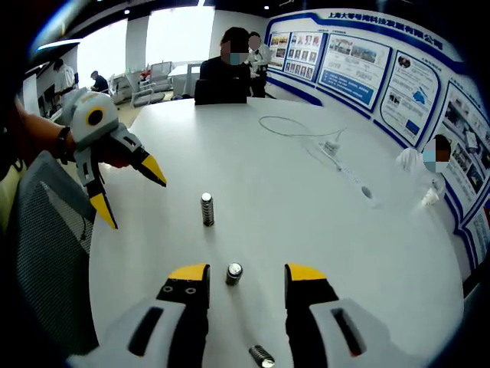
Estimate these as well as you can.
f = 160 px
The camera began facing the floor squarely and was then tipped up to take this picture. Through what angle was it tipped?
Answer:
46 deg
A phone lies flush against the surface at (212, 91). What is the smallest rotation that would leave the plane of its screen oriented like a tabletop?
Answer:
86 deg
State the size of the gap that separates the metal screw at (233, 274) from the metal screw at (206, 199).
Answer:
0.078m
